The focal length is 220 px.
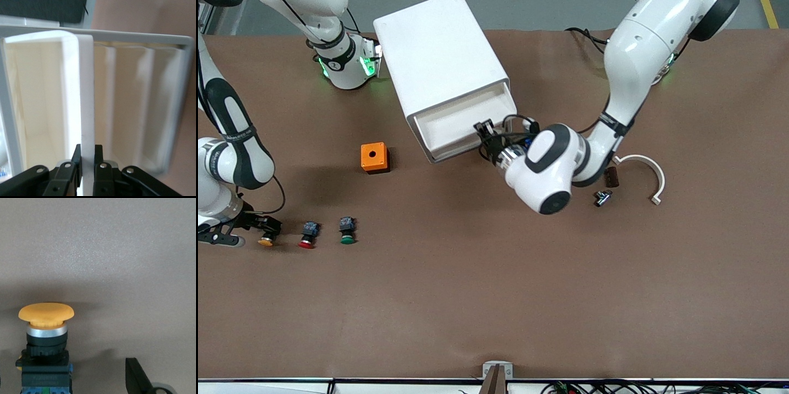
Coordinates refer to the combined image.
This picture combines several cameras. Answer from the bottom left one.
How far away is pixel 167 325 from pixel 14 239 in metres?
0.144

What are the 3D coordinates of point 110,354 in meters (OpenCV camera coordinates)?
(0.010, 0.049, 0.184)

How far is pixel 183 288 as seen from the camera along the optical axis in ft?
0.613

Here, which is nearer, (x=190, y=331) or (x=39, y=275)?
(x=39, y=275)

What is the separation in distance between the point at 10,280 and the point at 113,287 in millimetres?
84

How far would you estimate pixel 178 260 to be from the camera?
183 mm

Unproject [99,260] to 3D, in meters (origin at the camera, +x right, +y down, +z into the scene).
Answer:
(0.001, -0.029, 0.174)

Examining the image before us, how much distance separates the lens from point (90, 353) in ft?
0.596

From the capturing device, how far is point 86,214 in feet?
0.551

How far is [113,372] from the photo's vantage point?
18.6 centimetres

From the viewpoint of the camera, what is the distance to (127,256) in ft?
0.580

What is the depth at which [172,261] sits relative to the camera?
18.3cm

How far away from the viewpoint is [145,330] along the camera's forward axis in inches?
7.31

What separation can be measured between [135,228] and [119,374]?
123 millimetres

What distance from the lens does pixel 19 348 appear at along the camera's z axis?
6.79 inches

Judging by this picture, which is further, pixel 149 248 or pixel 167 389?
pixel 149 248

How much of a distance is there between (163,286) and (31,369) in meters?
0.123

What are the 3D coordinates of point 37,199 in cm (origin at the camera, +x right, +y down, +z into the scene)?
(-4.7, -7.6, 16.1)

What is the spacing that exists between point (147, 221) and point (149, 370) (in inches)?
4.92

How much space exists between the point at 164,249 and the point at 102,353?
10.0cm

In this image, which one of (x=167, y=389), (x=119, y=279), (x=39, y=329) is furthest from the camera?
(x=119, y=279)

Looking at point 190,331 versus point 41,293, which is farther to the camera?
point 190,331

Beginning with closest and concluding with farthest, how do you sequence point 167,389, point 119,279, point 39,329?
point 167,389 < point 39,329 < point 119,279
